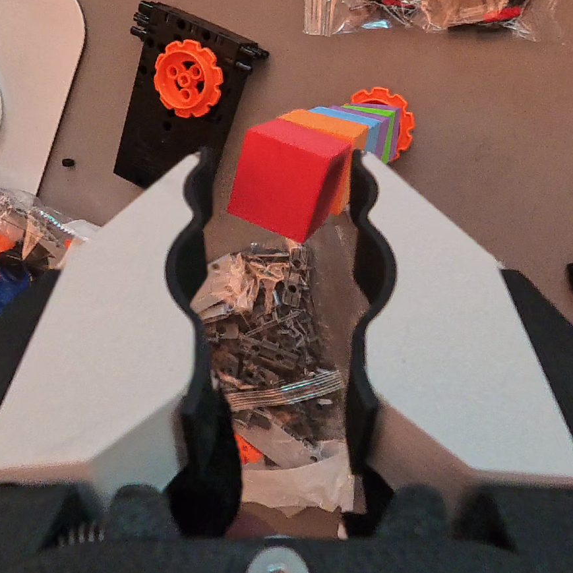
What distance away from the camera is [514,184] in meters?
0.27

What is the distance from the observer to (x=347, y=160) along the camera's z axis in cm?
15.1

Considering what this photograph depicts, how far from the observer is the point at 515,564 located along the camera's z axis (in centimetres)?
5.5

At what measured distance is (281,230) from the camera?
144 mm

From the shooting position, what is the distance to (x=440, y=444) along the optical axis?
0.07 meters

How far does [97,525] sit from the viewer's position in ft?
0.23

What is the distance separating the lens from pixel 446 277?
0.09 m

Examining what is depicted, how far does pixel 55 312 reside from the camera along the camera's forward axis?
0.09 metres

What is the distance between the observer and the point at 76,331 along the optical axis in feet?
0.27
